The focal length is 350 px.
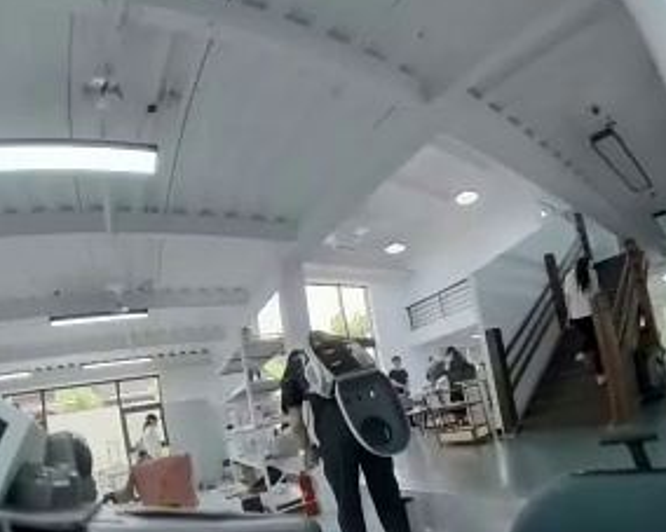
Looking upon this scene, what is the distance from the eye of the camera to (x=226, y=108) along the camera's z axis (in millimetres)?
2165

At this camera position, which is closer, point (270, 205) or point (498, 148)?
point (498, 148)

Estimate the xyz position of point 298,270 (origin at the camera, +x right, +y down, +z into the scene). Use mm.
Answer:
(-321, 42, 3640)

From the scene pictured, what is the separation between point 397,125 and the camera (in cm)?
228.5

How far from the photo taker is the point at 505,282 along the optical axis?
376.0 centimetres

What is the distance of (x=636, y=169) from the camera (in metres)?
2.133

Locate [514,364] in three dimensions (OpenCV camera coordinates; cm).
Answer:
(182.9, 96.9, 325.5)

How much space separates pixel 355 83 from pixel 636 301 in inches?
139.78

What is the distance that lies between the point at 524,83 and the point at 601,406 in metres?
2.650

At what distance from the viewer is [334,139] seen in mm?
2475

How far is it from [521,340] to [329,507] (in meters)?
2.607

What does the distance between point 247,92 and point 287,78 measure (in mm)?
227

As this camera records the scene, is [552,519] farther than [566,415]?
No

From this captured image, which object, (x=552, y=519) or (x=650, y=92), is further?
(x=650, y=92)

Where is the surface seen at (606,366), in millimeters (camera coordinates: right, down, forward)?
(2106, 707, 2161)

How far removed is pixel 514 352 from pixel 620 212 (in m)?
2.075

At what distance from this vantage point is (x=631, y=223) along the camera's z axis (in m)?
3.404

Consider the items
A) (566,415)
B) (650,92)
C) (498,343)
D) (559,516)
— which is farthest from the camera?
(498,343)

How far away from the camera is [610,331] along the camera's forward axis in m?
2.217

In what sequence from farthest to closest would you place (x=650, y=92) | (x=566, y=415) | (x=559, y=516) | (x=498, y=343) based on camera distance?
(x=498, y=343), (x=566, y=415), (x=650, y=92), (x=559, y=516)

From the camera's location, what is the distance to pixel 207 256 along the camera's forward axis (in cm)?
377.1

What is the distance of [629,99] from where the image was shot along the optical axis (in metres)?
1.872

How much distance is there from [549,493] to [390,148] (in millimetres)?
2248
